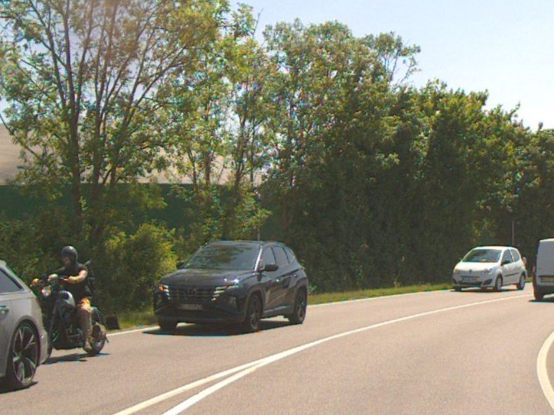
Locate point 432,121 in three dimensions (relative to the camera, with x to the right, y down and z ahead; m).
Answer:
(5.57, -2.95, 44.13)

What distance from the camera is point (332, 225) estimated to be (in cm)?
4140

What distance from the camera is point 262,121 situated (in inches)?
1401

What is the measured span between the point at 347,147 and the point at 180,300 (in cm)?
2053

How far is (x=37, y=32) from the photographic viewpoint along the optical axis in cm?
2776

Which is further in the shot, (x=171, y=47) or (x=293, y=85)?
(x=293, y=85)

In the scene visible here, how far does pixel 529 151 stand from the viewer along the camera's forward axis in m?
56.9

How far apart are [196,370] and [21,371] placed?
2.50 m

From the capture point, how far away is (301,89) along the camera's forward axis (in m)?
40.5

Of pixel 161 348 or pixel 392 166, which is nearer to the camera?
pixel 161 348

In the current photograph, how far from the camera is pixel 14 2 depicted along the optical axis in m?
28.9

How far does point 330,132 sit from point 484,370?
84.7 ft

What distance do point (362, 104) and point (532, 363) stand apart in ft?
84.5

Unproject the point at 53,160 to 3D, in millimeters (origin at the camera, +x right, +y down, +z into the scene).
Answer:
(-4995, -997, 28066)

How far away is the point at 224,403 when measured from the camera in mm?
12320

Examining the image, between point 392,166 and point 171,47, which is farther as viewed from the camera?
point 392,166

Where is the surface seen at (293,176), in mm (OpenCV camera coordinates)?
(569, -1022, 41949)

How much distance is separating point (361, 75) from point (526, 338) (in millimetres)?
22672

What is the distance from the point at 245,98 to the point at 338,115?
7.11 m

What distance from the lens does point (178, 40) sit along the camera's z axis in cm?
2983

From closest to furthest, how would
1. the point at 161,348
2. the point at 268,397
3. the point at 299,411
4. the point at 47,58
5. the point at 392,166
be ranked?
the point at 299,411 < the point at 268,397 < the point at 161,348 < the point at 47,58 < the point at 392,166

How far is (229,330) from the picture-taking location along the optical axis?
73.5ft

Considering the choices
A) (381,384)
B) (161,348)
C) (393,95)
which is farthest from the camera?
(393,95)
